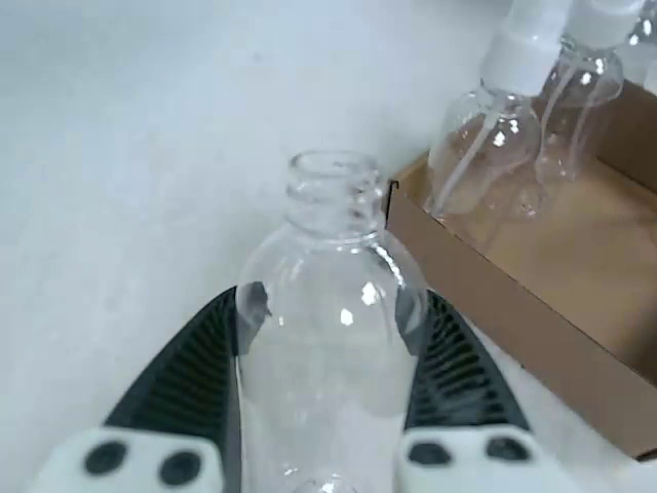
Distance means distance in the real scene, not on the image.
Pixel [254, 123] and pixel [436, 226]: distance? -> roughly 0.181 meters
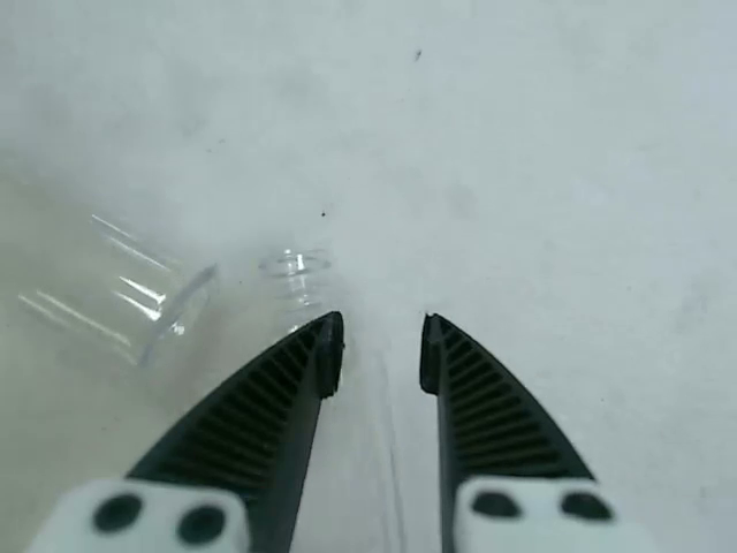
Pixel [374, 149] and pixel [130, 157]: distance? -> roughly 0.076 meters
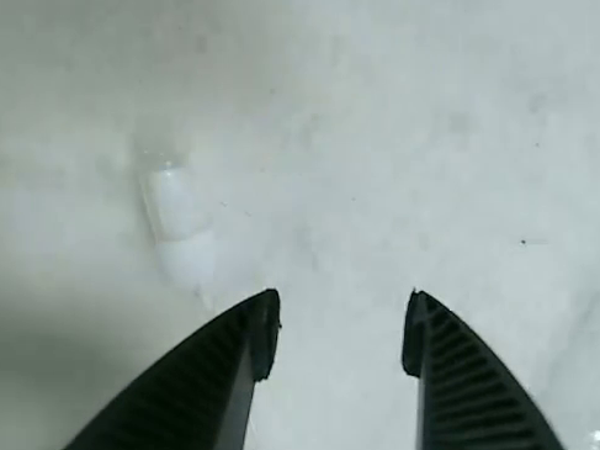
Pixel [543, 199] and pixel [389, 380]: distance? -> roughly 0.089 meters
